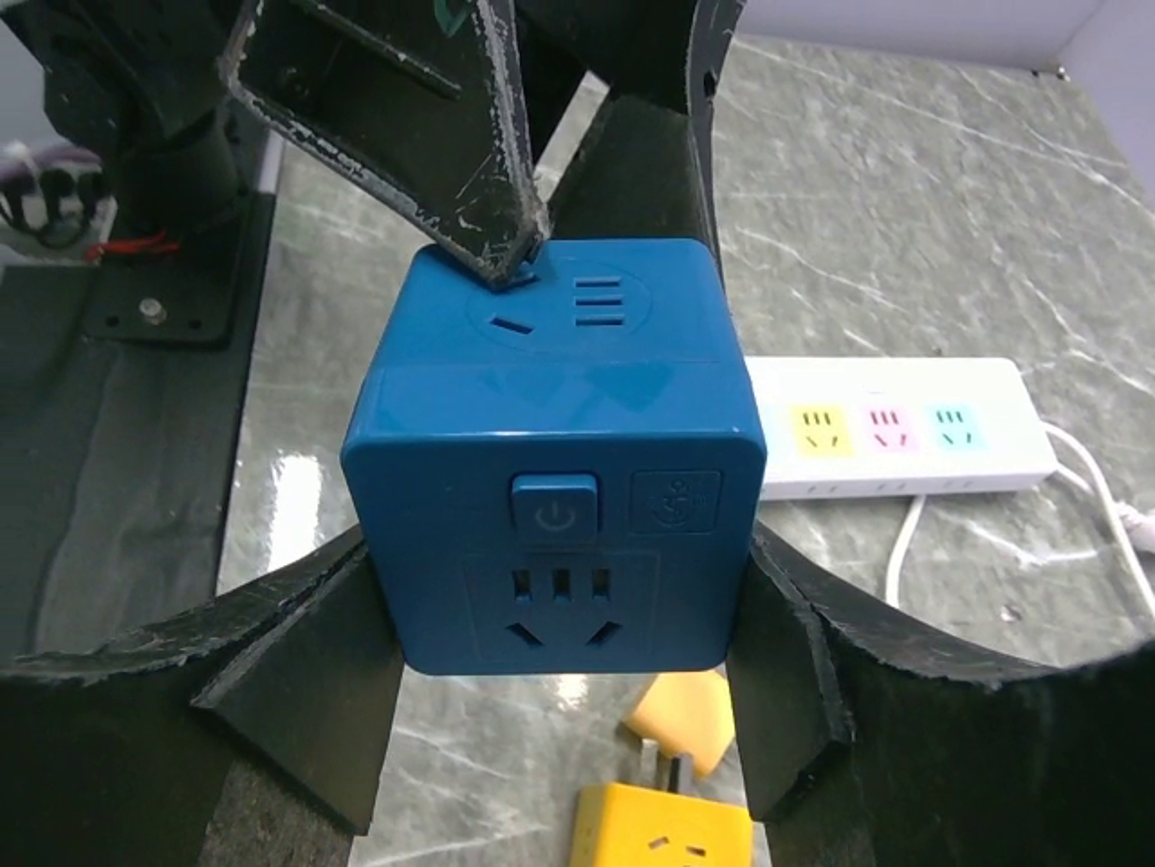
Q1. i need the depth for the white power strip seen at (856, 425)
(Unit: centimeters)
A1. Its depth is about 39.4 centimeters.

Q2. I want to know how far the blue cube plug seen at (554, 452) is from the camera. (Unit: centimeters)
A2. About 9.6 centimeters.

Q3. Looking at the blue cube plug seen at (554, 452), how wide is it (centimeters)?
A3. 5.7 centimeters, roughly.

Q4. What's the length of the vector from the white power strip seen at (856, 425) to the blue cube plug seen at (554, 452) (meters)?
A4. Around 0.335 meters, point to point.

